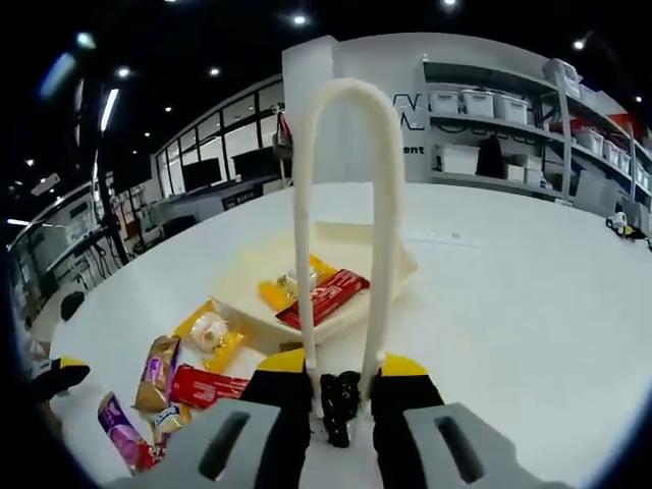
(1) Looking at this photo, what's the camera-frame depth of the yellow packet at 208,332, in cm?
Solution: about 14.9 cm
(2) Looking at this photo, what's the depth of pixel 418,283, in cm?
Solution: about 21.7 cm
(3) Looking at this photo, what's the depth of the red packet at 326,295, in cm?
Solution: about 18.2 cm
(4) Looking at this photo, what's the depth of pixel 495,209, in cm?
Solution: about 44.9 cm
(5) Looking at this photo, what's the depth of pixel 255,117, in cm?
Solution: about 295.4 cm
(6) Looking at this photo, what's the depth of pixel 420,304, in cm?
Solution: about 18.8 cm
